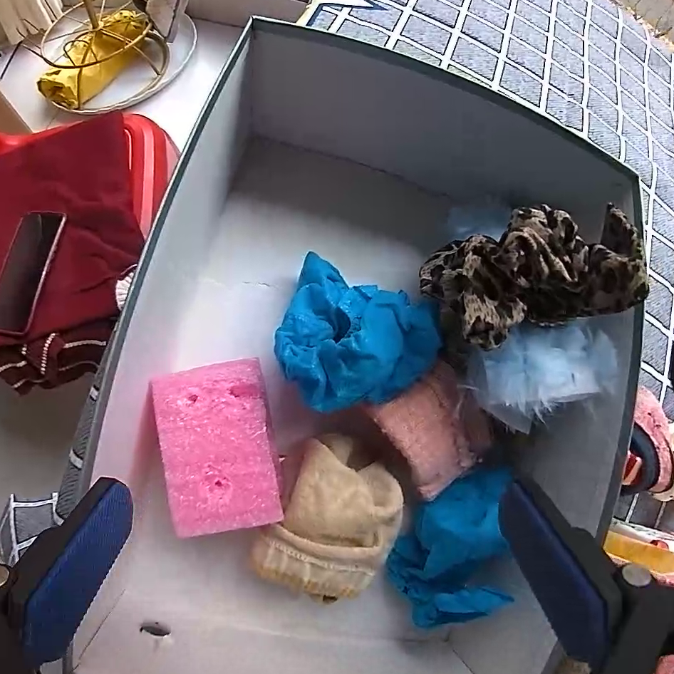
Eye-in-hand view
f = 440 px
Set the gripper width for the pink foam block: how wide is it?
A) 1.2 inches
B) 2.8 inches
C) 1.8 inches
D) 0.8 inches
Answer: C) 1.8 inches
Along whichever side is longest, how long is the pink foam block?
A) 4.5 inches
B) 2.8 inches
Answer: B) 2.8 inches
For this image, determine the depth of the blue scrunchie located at 351,345.
A) 6.1 inches
B) 3.4 inches
Answer: A) 6.1 inches
Give the depth of the white box relative to the camera.
A) 28.8 inches
B) 5.3 inches
C) 16.4 inches
D) 9.3 inches
Answer: D) 9.3 inches
